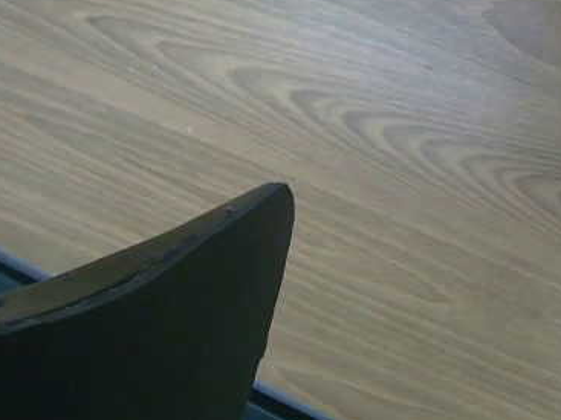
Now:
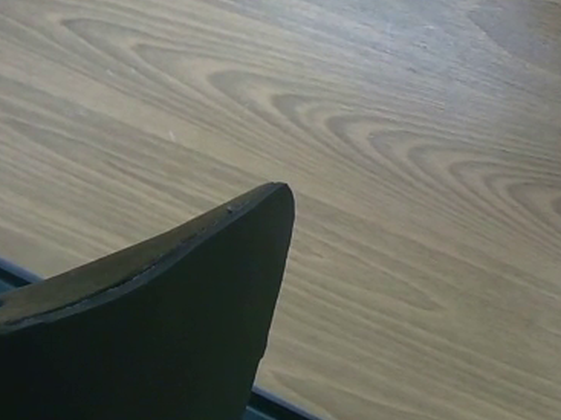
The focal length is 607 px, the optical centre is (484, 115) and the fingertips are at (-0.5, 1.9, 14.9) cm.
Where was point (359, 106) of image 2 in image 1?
[374, 102]
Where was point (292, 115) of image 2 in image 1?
[309, 110]
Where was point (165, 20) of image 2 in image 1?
[190, 18]
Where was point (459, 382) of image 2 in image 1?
[464, 375]
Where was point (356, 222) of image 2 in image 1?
[368, 215]
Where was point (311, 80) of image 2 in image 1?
[329, 76]
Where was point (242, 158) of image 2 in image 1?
[258, 152]
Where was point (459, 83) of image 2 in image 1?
[472, 79]
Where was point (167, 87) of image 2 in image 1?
[187, 83]
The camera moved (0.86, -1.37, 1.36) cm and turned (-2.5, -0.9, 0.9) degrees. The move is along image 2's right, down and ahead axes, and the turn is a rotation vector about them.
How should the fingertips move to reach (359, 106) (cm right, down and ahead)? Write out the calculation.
In image 1: (374, 102)
Lens distortion: small
Without the rotation = (374, 102) rotated by (2.5, 0.9, -0.9) degrees = (383, 77)
Parallax in y = 77 - 106 = -29 px
Pixels from centre = 77 - 115 = -38 px
Depth = (focal length · move down - pixels from centre · move ahead) / parallax = (607 · (-1.37) - (-38) · 1.36) / (-29) = (-831.59 - (-51.68)) / (-29) = -779.91 / (-29) = 26.9 cm
Right of the camera = (x - centre x) · depth / focal length = (359 - 484) · 26.9 / 607 = -5.5 cm
Down from the camera = (y - centre y) · depth / focal length = (106 - 115) · 26.9 / 607 = -0.4 cm
Offset = (right, down, depth) - fingertips = (-5.5, -0.4, 26.9) - (-0.5, 1.9, 14.9) = (-5.0, -2.3, 12.0) cm
Would the fingertips close on that exact spot? no
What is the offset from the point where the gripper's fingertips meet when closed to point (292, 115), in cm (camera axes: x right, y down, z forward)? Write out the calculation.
In image 1: (309, 110)
Lens distortion: small
Without the rotation = (309, 110) rotated by (2.5, 0.9, -0.9) degrees = (319, 86)
Parallax in y = 86 - 115 = -29 px
Pixels from centre = 86 - 115 = -29 px
Depth = (focal length · move down - pixels from centre · move ahead) / parallax = (607 · (-1.37) - (-29) · 1.36) / (-29) = (-831.59 - (-39.44)) / (-29) = -792.15 / (-29) = 27.3 cm
Right of the camera = (x - centre x) · depth / focal length = (292 - 484) · 27.3 / 607 = -8.6 cm
Down from the camera = (y - centre y) · depth / focal length = (115 - 115) · 27.3 / 607 = 0.0 cm
Offset = (right, down, depth) - fingertips = (-8.6, 0.0, 27.3) - (-0.5, 1.9, 14.9) = (-8.1, -1.9, 12.4) cm
Would the fingertips close on that exact spot? no
